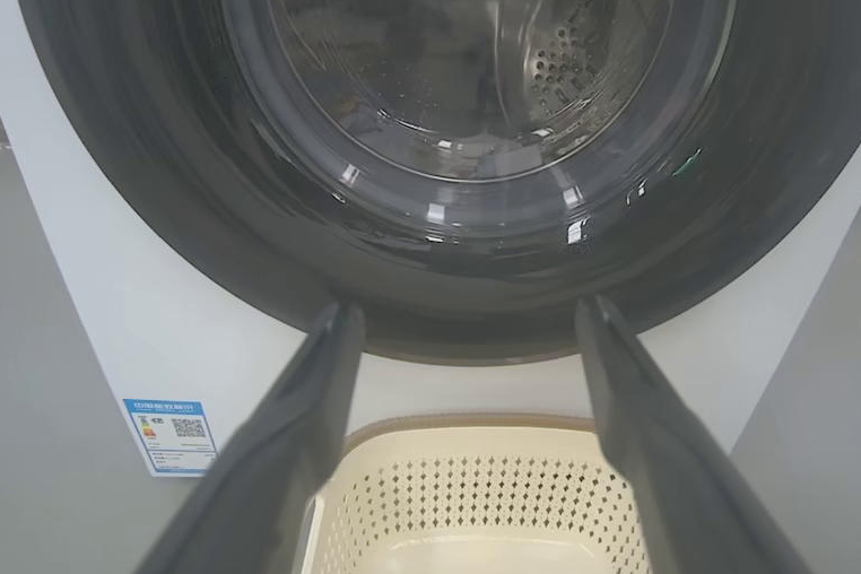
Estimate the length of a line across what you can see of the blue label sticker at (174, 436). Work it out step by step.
Real span: about 6.9 cm
Opposite edges: (138, 436), (211, 436)
Apparent span = 211 - 138 = 73 px
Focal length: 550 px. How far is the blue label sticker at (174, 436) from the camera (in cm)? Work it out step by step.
Distance from the camera = focal length * real span / apparent span = 550 * 6.9 / 73 = 52.0 cm
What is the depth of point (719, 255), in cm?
39.7
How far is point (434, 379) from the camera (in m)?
0.484
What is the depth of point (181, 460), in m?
0.528
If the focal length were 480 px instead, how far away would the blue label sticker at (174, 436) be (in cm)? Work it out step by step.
Distance from the camera = focal length * real span / apparent span = 480 * 6.9 / 73 = 45.4 cm
